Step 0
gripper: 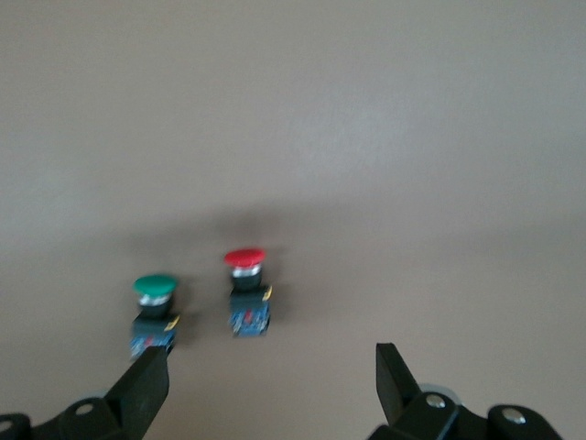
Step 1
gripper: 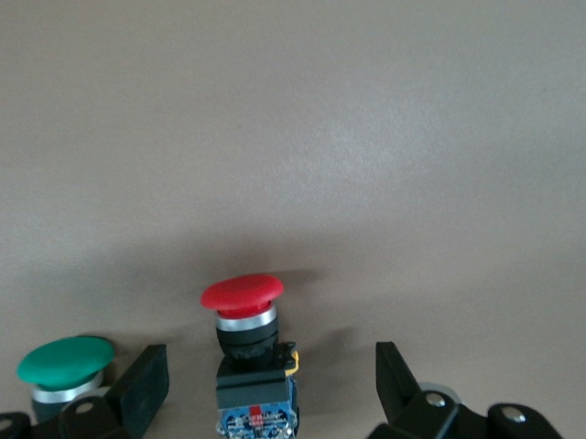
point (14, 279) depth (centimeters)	19
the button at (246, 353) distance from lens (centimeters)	16
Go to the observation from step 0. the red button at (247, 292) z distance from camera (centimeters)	34
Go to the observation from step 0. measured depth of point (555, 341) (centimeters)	36
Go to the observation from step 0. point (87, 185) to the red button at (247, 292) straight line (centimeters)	19
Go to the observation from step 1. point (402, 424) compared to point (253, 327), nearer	point (402, 424)
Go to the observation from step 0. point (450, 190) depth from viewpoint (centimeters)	34
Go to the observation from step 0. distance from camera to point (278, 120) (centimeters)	33
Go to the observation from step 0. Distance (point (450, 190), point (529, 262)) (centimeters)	11
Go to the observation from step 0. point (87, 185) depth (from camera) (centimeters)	34
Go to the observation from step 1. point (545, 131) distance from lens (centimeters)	18
